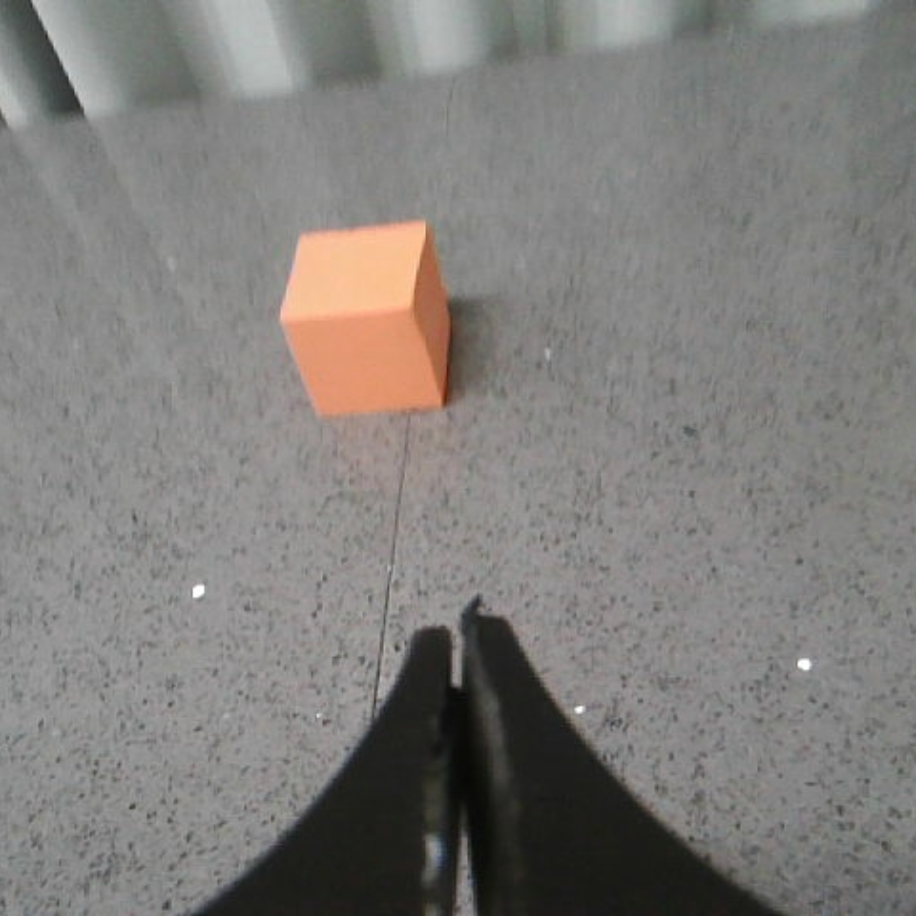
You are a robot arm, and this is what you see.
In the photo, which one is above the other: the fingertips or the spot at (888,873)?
The fingertips
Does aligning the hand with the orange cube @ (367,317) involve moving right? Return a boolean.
False
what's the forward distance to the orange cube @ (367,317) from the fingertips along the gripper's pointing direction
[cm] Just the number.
28.6
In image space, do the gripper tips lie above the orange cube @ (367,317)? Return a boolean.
False
